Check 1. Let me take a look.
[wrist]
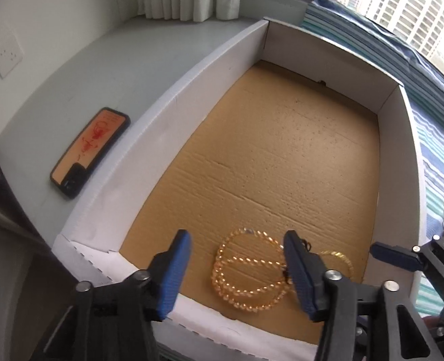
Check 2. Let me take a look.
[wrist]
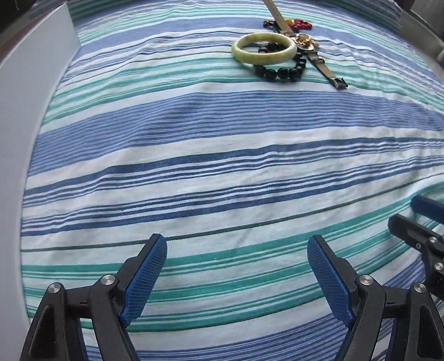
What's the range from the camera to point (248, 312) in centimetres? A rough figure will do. Estimated at 11 centimetres.
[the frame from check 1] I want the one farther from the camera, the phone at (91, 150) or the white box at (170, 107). That would be the phone.
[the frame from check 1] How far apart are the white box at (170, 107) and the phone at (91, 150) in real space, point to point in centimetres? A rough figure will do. I'd say 17 centimetres.
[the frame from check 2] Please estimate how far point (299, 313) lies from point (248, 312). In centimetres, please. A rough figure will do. ~3 centimetres
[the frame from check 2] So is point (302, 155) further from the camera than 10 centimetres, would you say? yes
